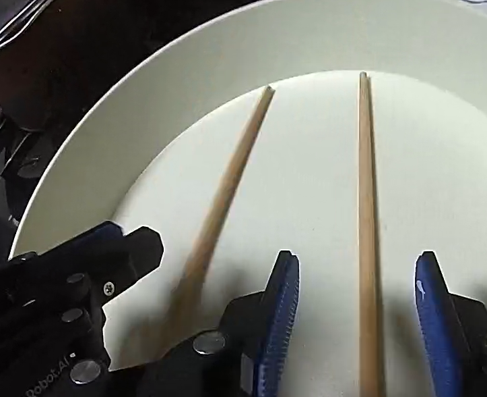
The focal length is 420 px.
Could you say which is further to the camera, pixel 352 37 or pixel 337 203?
pixel 352 37

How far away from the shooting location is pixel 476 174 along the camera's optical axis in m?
0.173

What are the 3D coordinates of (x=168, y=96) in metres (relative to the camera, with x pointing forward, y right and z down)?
(0.273, -0.053, -0.067)

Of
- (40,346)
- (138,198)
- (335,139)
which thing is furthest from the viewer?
(138,198)

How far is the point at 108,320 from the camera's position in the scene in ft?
0.766

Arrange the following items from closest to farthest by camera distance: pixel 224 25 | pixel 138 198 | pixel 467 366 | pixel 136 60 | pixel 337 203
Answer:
pixel 467 366
pixel 337 203
pixel 224 25
pixel 138 198
pixel 136 60

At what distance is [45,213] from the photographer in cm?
23.7

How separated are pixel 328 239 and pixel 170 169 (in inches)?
4.97

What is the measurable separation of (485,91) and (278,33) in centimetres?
13.1

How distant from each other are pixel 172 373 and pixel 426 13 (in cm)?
19.5

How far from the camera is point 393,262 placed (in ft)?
0.568

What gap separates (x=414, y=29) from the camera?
0.193 meters

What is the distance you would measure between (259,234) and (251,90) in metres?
0.111

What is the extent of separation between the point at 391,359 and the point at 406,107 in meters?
0.137

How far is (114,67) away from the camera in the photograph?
31.1cm

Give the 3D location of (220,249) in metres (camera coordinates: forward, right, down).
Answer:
(0.221, -0.013, 0.027)

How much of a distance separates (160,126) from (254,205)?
99mm

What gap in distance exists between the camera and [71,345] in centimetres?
10.0

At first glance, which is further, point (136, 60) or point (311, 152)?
point (136, 60)

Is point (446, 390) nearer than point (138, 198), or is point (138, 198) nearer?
point (446, 390)

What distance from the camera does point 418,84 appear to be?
216 millimetres

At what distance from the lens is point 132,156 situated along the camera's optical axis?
0.279 meters

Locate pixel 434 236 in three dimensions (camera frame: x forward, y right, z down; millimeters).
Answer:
(170, 84, 18)
